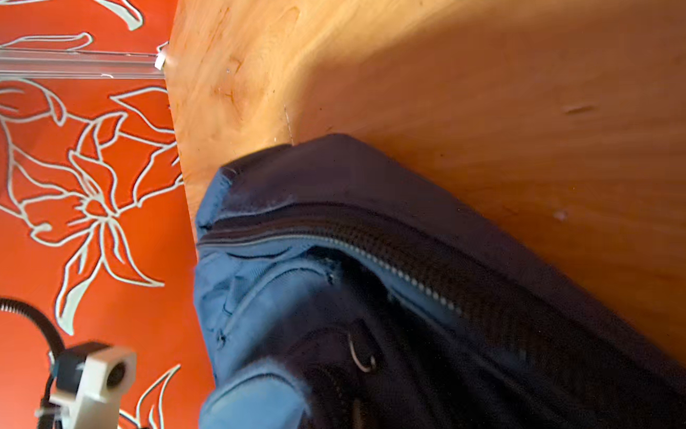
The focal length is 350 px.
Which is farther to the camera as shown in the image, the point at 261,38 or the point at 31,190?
the point at 31,190

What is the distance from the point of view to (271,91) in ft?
0.785

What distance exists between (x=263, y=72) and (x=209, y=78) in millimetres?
167

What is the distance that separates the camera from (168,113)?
2.351 ft

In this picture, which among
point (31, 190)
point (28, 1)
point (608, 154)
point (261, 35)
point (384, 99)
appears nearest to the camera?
point (608, 154)

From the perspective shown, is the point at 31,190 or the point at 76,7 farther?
the point at 31,190

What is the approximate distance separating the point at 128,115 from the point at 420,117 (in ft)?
2.382

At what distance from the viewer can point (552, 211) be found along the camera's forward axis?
0.091 m

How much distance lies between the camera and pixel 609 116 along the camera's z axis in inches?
3.06

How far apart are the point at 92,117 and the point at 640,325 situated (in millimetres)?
806

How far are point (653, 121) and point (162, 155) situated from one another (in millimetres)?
776

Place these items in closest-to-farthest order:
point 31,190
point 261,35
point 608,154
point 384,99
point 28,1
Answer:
point 608,154
point 384,99
point 261,35
point 28,1
point 31,190

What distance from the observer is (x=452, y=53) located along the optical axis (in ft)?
0.361

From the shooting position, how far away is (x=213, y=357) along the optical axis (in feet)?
0.725

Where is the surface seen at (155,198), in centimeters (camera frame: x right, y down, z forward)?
(-37.7, -3.0, 70.6)

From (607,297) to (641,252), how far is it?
13 mm

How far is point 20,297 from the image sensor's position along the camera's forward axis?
60.4cm

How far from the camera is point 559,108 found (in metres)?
0.086

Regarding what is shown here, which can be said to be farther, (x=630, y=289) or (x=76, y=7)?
(x=76, y=7)

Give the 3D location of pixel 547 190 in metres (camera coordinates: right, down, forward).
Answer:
(0.053, -0.006, 0.092)

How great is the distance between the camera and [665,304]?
0.244 ft

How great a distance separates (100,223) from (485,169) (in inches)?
29.45

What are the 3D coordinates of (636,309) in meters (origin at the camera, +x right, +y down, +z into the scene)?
(0.065, 0.020, 0.079)
